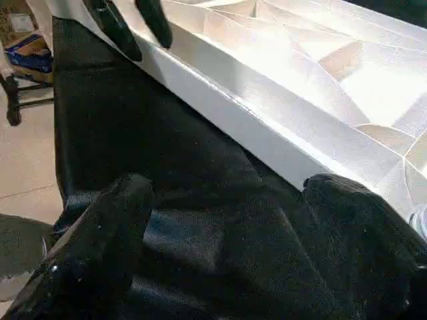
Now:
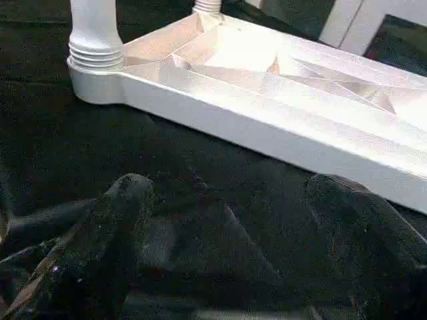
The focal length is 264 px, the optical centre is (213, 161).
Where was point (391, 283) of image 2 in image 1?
on the gripper
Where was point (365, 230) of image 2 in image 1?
on the gripper
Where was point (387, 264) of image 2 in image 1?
on the gripper
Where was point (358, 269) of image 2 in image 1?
on the gripper
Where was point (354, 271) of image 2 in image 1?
on the gripper
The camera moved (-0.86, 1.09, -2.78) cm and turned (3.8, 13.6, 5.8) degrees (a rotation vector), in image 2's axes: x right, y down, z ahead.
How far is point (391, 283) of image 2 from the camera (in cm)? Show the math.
In image 1: it moves with the camera, so can't triangulate
Estimated depth ≈ 6.2 cm
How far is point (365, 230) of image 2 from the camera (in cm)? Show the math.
In image 1: it moves with the camera, so can't triangulate
Estimated depth ≈ 7.2 cm
